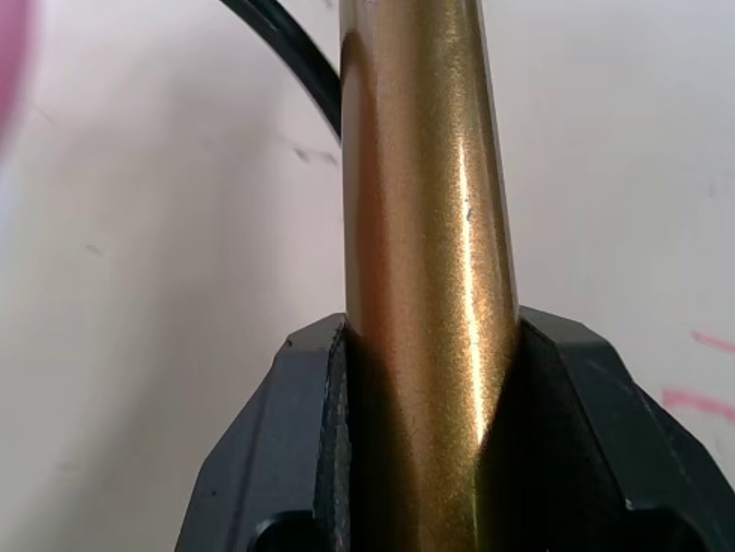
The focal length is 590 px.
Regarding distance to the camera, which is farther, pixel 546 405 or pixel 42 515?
pixel 42 515

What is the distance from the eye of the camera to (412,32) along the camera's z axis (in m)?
0.090

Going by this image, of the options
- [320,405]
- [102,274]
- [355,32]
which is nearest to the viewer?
[320,405]

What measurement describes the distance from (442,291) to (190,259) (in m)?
0.085

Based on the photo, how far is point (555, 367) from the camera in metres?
0.070

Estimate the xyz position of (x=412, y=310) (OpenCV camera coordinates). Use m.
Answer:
(0.006, 0.005, 0.079)

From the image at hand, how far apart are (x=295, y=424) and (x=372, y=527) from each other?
0.76 inches

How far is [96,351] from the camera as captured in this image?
0.431 ft

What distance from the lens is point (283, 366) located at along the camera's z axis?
72mm

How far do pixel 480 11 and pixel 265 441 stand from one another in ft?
0.253

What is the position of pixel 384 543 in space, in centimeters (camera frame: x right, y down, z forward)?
(0.2, 3.2, 7.1)

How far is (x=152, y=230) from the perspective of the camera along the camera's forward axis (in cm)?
14.9

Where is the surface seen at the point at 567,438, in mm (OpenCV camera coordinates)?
(22, 18, 65)

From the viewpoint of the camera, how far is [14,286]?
0.451ft

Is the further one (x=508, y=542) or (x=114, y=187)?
(x=114, y=187)

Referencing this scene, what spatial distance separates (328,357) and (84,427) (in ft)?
0.246

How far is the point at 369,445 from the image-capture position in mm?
76

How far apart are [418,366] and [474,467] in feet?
0.045

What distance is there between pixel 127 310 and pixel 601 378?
0.108 metres

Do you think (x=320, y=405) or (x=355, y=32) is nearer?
(x=320, y=405)

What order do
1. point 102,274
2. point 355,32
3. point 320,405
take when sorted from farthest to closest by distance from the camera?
point 102,274, point 355,32, point 320,405

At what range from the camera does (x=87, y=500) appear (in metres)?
0.114

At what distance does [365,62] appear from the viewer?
93mm
